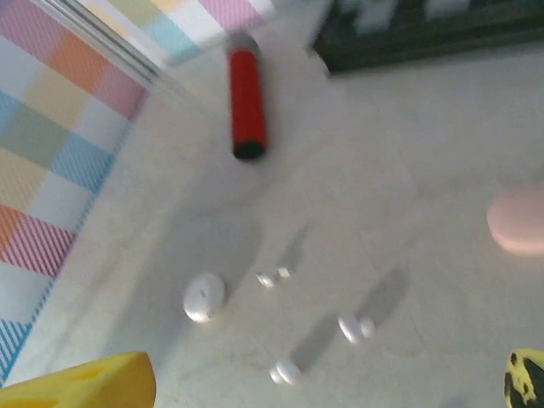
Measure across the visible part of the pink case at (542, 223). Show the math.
Physical size ≈ 4.5 cm
Endpoints: (542, 183), (542, 256)
Size in the image = 256 - 183 = 73 px
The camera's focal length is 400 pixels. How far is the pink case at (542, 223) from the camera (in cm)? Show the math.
Depth = focal length * physical size / size in the image = 400 * 4.5 / 73 = 24.7 cm
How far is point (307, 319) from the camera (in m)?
0.337
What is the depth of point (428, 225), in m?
0.309
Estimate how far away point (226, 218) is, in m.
0.468
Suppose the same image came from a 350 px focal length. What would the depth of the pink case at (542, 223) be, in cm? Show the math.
Depth = focal length * physical size / size in the image = 350 * 4.5 / 73 = 21.6 cm
